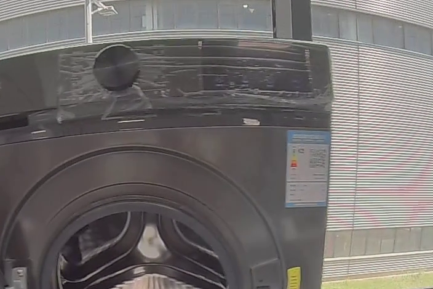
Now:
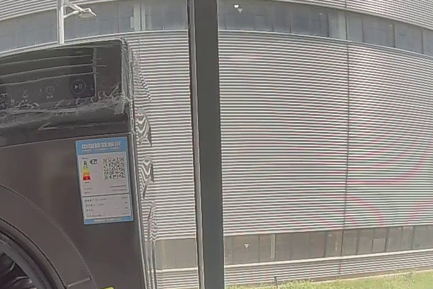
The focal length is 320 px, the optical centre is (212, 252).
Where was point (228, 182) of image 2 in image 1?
hidden
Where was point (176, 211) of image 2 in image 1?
hidden
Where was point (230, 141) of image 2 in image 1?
hidden
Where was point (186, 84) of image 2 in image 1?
hidden
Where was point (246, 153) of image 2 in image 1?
hidden
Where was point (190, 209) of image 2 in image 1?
hidden
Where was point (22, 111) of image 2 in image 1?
[240, 95]
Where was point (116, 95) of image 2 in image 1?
[326, 94]
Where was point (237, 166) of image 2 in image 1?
hidden
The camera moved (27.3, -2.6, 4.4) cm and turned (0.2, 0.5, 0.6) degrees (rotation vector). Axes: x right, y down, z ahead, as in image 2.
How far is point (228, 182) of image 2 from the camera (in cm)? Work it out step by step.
In image 1: hidden, so can't triangulate
Depth by eye ~ 109.5 cm
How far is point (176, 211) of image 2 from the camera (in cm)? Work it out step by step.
In image 1: hidden, so can't triangulate
Depth by eye ~ 105.0 cm
